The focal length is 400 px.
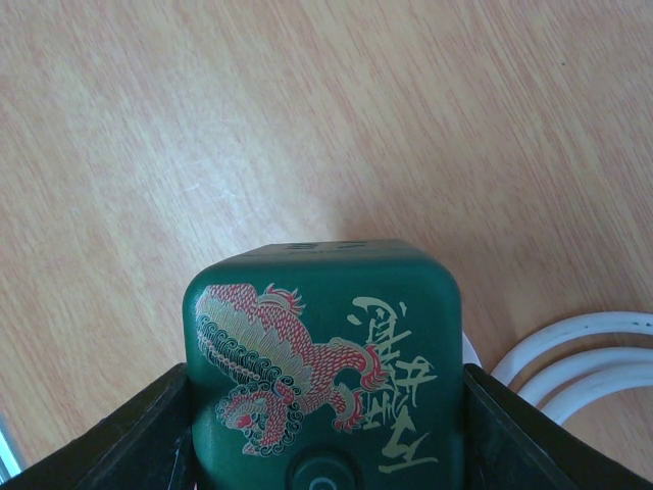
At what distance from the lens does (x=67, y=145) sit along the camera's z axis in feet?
0.633

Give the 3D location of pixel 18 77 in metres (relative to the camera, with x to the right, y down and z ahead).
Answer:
(-0.149, -0.081, 0.195)

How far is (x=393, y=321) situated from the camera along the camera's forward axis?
0.076 meters

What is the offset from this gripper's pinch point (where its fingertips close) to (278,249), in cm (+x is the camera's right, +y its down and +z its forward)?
(-1.3, -3.2, 1.6)

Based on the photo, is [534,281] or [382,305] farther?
[534,281]

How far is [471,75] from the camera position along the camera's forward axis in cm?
14.3

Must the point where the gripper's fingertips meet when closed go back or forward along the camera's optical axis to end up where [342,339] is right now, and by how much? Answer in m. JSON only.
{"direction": "back", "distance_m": 0.019}

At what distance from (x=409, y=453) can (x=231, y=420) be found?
1.39 inches

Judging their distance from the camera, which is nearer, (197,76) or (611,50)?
(611,50)

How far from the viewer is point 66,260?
20.3cm

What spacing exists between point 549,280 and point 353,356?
0.105 metres

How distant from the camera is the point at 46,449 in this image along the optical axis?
8.95 inches

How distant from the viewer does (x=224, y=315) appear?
0.079 meters

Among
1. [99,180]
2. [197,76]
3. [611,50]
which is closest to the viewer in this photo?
[611,50]

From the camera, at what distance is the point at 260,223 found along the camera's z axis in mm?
173

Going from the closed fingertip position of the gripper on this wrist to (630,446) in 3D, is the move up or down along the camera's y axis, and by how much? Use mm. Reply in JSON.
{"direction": "down", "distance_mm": 42}

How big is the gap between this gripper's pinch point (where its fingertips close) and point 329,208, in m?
0.084

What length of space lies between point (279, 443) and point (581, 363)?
0.403 feet

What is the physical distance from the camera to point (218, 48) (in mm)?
166

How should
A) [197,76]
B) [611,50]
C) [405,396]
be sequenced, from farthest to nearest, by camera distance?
1. [197,76]
2. [611,50]
3. [405,396]

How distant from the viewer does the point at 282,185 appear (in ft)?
0.552

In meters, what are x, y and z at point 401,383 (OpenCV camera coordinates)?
(0.015, 0.027, 0.076)

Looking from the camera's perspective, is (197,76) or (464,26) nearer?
(464,26)

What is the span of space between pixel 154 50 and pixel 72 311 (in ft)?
0.450

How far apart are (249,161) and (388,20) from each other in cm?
7.7

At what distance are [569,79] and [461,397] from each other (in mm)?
118

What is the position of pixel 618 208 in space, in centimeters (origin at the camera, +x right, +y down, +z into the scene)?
(10.2, -1.2, 13.8)
